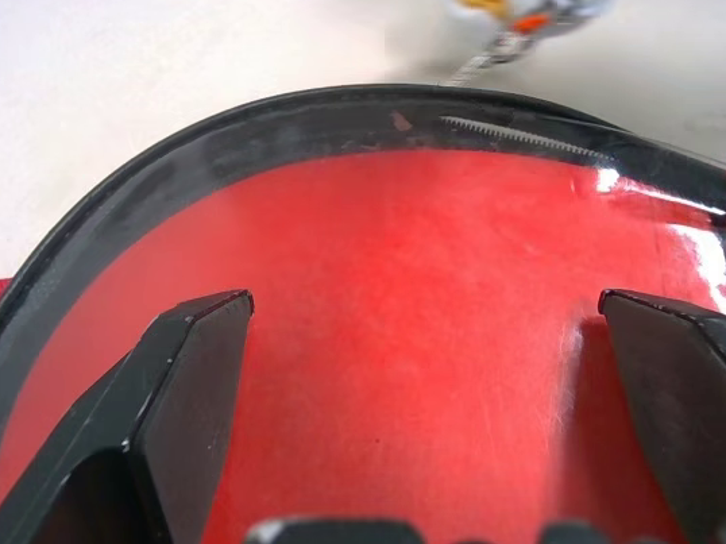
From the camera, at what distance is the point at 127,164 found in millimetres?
137

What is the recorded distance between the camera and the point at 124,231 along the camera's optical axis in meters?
0.13

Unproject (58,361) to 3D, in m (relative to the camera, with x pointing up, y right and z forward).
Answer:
(-0.018, -0.061, 0.107)

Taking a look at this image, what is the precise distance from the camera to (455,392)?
3.95 inches

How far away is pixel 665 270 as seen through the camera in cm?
11.3

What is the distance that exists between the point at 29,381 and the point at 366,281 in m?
0.07

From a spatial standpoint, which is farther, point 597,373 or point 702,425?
point 597,373

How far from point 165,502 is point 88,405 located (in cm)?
1.5

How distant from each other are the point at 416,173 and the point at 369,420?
2.56 inches

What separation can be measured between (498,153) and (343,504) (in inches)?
3.59

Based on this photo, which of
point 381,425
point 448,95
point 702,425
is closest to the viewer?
point 702,425

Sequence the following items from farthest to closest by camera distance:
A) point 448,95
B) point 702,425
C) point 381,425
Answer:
point 448,95
point 381,425
point 702,425

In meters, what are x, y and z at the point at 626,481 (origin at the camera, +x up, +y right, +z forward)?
(-0.036, 0.045, 0.089)

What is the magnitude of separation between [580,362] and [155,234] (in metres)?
0.10

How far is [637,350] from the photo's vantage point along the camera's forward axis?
8.8cm

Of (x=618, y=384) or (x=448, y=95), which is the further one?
(x=448, y=95)

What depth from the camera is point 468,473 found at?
92 mm

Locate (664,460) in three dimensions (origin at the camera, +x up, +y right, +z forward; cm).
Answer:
(-2.9, 4.6, 7.9)

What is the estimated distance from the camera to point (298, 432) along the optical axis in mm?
99

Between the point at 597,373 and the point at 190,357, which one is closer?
the point at 190,357

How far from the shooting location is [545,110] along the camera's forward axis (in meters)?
0.14

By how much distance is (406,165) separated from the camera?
13.7 cm

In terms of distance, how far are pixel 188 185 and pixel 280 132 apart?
0.091 ft
